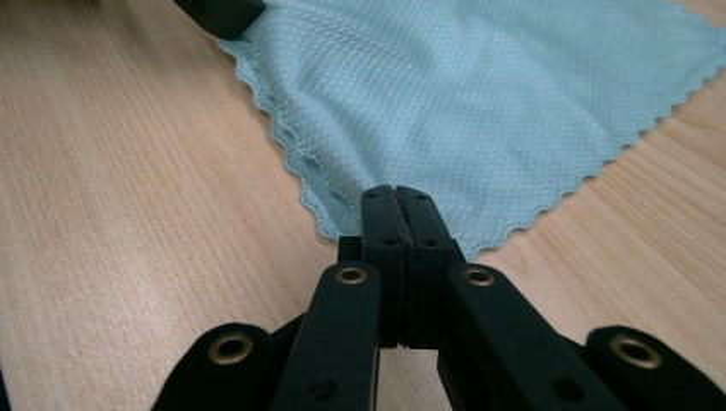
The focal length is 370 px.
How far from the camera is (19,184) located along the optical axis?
117 millimetres

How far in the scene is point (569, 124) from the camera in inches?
6.05

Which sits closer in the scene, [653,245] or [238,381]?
[238,381]

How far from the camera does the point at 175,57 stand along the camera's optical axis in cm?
15.2

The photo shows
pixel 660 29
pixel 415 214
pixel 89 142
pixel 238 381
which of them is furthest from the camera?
pixel 660 29

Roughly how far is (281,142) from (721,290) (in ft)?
0.523

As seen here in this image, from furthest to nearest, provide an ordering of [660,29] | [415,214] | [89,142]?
[660,29], [89,142], [415,214]

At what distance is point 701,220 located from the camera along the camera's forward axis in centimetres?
14.0

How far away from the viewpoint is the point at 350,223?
0.111 m

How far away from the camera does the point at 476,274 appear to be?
0.069 metres

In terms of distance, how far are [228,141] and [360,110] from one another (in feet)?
0.160

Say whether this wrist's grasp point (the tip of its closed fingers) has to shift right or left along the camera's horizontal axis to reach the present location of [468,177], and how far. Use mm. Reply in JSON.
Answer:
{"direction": "right", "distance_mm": 30}

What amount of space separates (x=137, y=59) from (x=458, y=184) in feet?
0.446

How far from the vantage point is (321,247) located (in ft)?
0.386

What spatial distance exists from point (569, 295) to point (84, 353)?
141 millimetres

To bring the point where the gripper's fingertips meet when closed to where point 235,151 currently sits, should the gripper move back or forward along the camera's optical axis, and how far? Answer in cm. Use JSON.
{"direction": "forward", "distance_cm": 2.0}

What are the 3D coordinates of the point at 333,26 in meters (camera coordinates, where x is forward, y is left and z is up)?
(0.142, 0.011, 0.068)

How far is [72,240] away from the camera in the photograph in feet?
0.362

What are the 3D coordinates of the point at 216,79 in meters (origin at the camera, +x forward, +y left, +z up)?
(0.148, 0.058, 0.050)

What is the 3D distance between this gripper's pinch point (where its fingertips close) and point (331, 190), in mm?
22

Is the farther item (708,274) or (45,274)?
(708,274)

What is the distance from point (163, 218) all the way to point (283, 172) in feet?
0.133

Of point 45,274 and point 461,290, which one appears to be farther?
point 45,274

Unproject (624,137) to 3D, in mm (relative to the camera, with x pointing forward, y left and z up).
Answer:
(155, -110, 28)

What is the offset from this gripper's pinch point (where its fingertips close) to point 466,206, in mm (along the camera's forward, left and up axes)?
(18, -28, 6)

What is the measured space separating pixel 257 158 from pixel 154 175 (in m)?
0.034

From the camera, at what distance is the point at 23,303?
0.329ft
